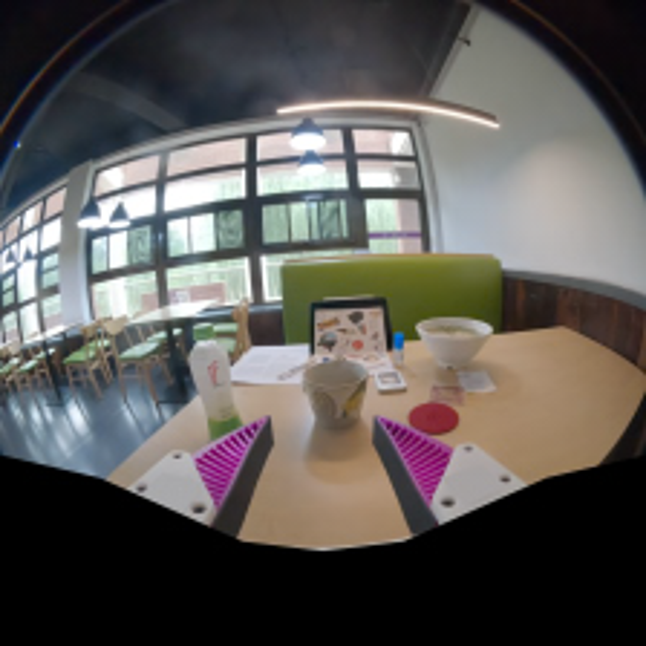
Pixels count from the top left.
The width across the white cup works out to 89 millimetres.
The range from the camera to the bottle is 322 millimetres.
